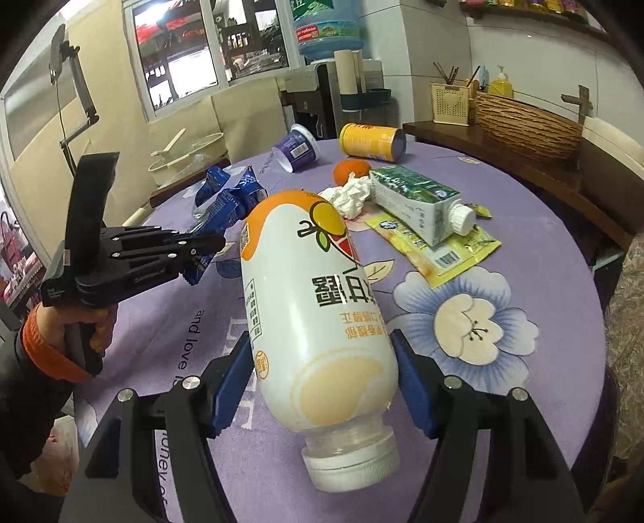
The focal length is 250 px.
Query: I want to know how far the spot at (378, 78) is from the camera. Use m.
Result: 0.717
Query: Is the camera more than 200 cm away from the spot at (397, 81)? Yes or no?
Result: no
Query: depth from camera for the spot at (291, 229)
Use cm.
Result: 10.4
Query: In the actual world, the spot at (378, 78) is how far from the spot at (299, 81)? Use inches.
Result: 12.0
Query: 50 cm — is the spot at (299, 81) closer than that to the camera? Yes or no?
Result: no
